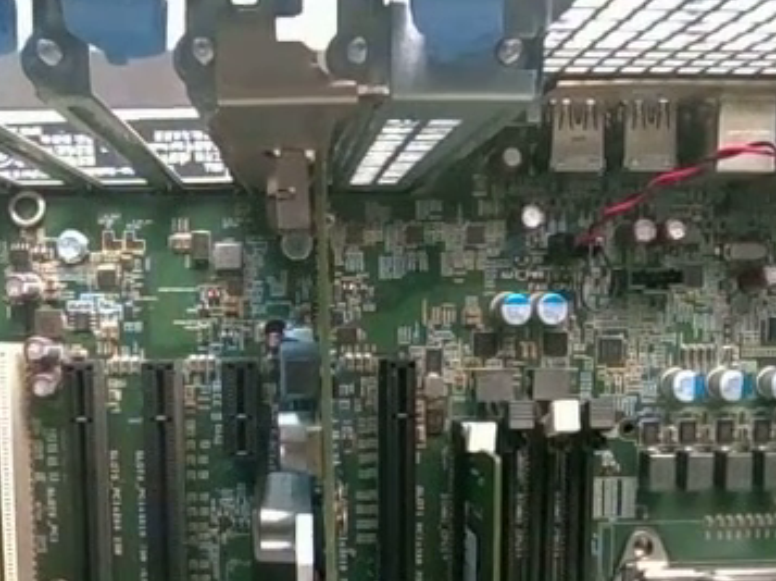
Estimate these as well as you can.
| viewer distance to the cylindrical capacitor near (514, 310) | 8.6 inches |
